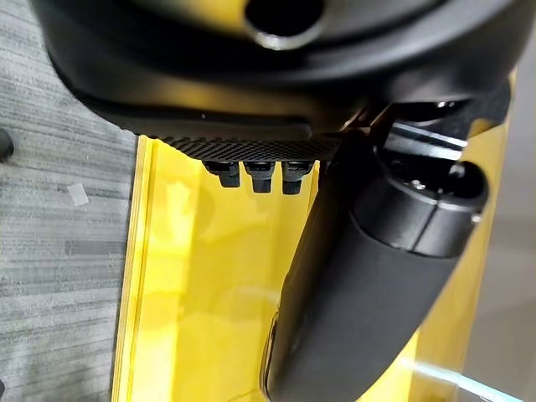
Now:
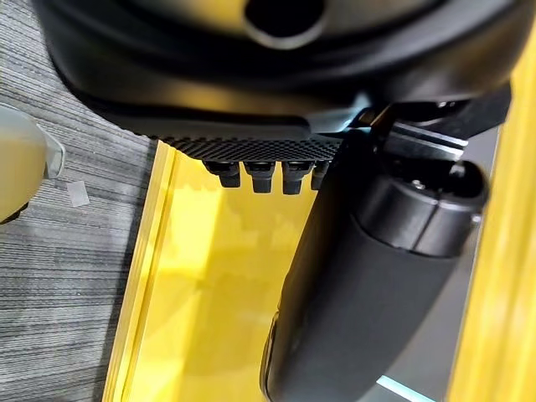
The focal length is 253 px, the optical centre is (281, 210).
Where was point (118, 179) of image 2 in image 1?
[112, 179]
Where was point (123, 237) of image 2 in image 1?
[122, 230]
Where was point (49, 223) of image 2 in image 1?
[56, 221]
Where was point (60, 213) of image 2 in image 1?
[64, 212]
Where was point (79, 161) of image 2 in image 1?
[77, 166]
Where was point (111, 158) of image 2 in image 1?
[104, 161]
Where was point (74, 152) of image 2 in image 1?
[70, 159]
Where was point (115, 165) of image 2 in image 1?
[107, 167]
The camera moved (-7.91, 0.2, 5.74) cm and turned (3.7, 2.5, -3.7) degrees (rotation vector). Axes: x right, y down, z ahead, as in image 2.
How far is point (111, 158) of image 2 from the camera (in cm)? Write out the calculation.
Match in image 1: (104, 161)
Lens distortion: small
Without the rotation = (104, 161) rotated by (-3.7, -2.5, 3.7) degrees = (92, 165)
Disparity in x = 92 − 111 = -19 px
Pixels from centre = 92 − 281 = -189 px
Depth = (focal length × move right − pixels from centre × move ahead) / disparity = (253 × (-7.91) − (-189) × 5.74) / (-19) = (-2001.23 − (-1084.86)) / (-19) = -916.37 / (-19) = 48.2 cm
